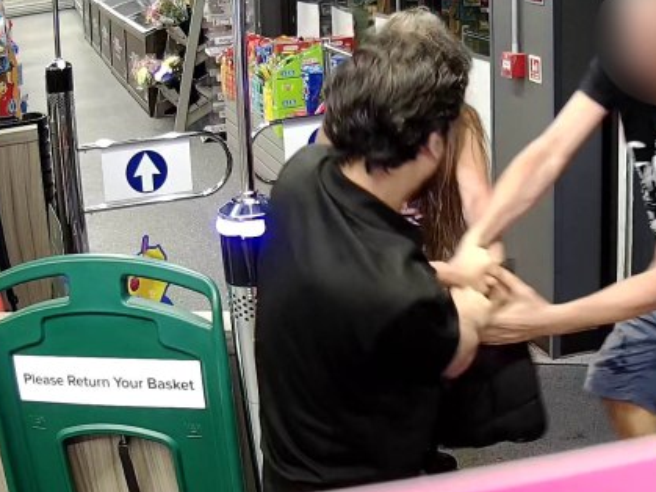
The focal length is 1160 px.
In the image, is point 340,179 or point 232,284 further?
point 232,284

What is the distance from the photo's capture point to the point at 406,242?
66.6 inches

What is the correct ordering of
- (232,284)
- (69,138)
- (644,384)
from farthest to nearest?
(69,138) → (644,384) → (232,284)

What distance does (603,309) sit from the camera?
2219mm

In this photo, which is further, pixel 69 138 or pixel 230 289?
pixel 69 138

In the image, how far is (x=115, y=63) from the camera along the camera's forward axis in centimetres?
1481

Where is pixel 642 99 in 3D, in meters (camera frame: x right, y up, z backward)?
(0.65, 0.30, -2.35)

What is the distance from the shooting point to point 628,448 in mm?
425

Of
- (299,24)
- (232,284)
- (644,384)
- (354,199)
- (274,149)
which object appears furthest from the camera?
(299,24)

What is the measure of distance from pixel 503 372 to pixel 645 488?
150cm

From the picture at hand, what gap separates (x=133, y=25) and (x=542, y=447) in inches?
373

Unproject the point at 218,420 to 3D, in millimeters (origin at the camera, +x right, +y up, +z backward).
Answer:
(-211, -342, -2337)

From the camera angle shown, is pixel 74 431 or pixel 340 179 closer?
pixel 340 179

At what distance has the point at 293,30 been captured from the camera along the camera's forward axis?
9.90 meters

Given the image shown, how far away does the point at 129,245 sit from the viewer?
6.92m

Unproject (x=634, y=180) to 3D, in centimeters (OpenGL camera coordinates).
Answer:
(118, 25, -437)

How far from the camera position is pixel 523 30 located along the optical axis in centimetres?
453

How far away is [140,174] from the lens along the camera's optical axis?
13.0 feet

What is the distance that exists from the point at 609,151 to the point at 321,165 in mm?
2866

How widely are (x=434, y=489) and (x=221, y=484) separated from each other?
205 centimetres

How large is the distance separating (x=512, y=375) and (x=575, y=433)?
2190mm

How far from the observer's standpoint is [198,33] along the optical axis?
10.5 meters

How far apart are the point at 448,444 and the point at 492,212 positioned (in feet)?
2.06
